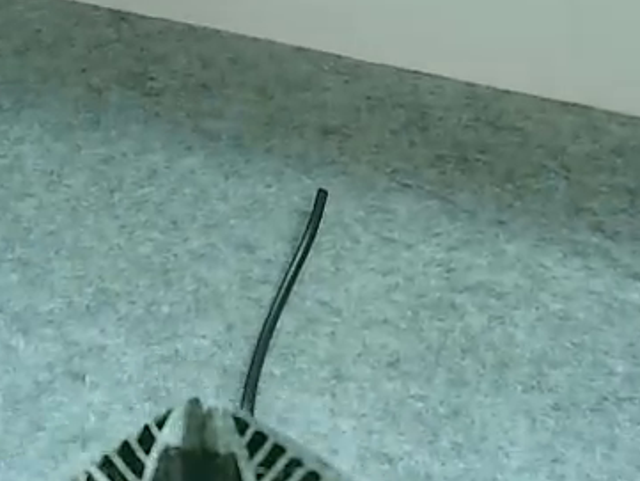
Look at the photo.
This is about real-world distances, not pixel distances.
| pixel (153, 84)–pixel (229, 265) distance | 13.7 centimetres |
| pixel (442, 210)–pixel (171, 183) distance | 12.6 centimetres |
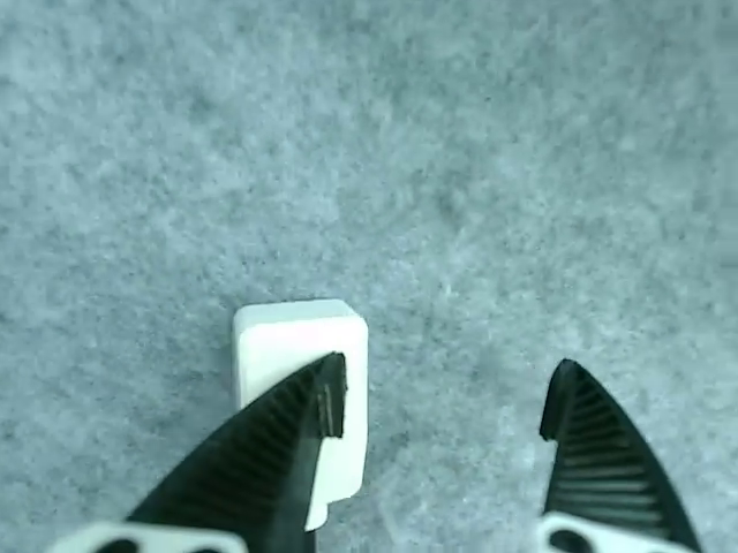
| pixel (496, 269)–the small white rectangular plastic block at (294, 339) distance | 4.3 centimetres |
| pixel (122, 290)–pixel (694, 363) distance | 12.0 centimetres |
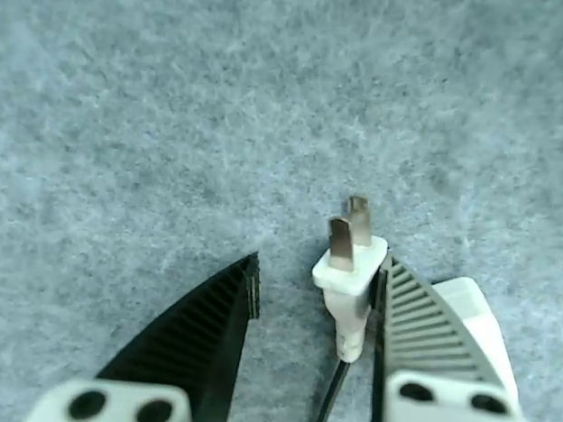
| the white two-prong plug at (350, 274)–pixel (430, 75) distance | 6.3 centimetres |
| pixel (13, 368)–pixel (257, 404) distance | 10.3 centimetres |
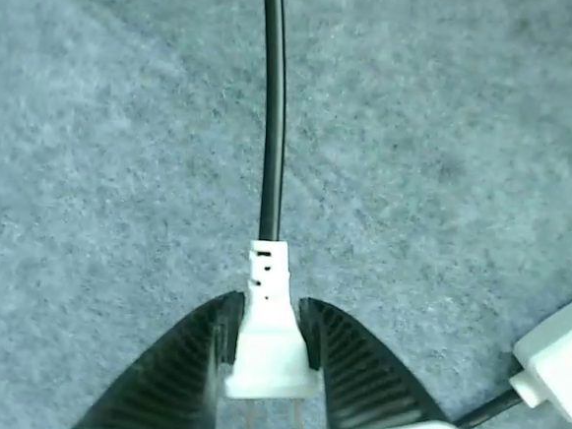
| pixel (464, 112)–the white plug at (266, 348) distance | 11.2 centimetres |
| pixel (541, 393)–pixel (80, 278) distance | 17.6 centimetres |
